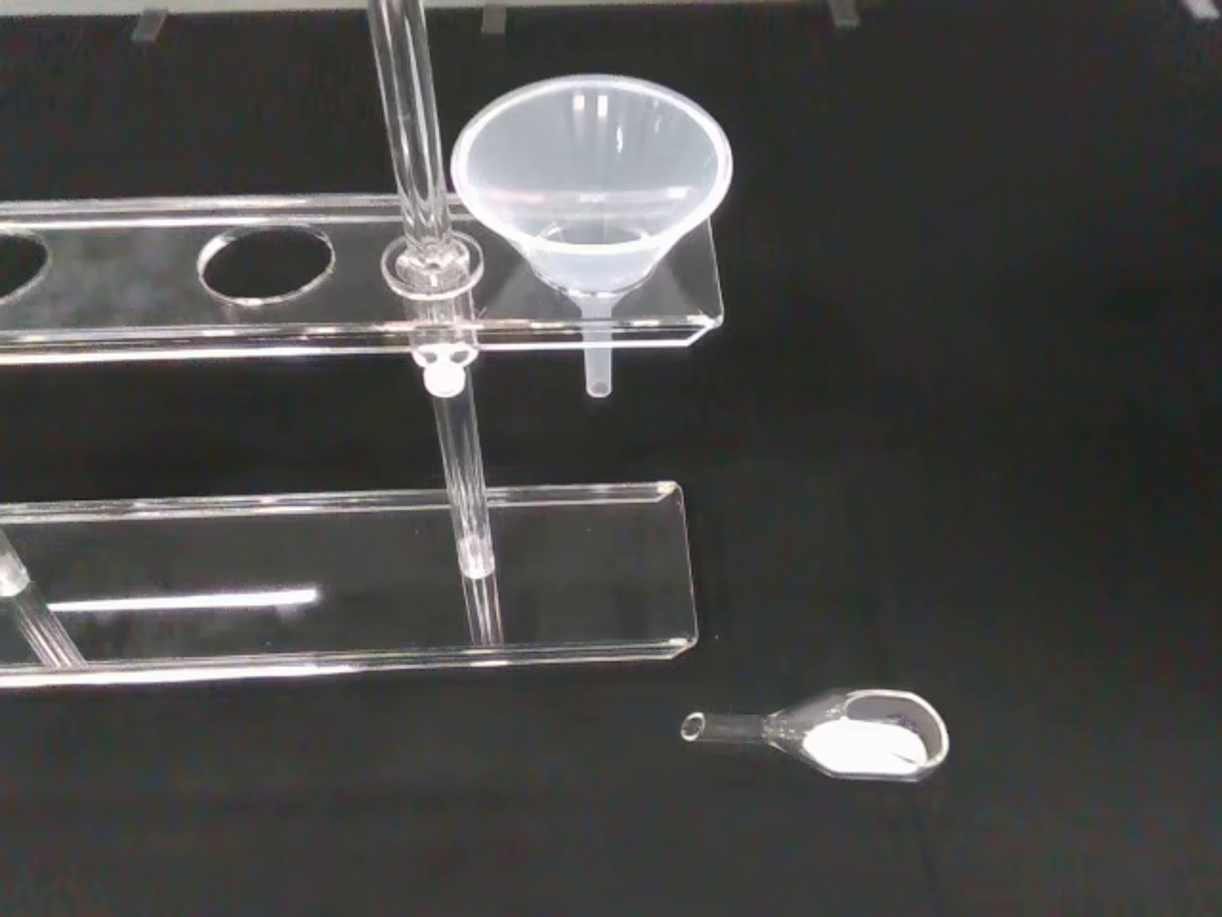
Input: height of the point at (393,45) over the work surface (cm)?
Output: approx. 26.5 cm
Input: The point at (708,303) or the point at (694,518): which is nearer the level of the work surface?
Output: the point at (694,518)
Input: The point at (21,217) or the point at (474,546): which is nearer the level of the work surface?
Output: the point at (474,546)
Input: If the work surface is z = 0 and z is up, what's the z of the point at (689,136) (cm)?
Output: approx. 22.5 cm
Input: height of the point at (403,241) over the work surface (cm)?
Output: approx. 18.5 cm
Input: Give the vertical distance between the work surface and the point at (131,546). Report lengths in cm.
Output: approx. 0.0 cm
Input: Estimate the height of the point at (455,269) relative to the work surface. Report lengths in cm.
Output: approx. 18.4 cm
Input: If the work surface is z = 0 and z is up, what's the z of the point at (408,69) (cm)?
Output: approx. 25.8 cm
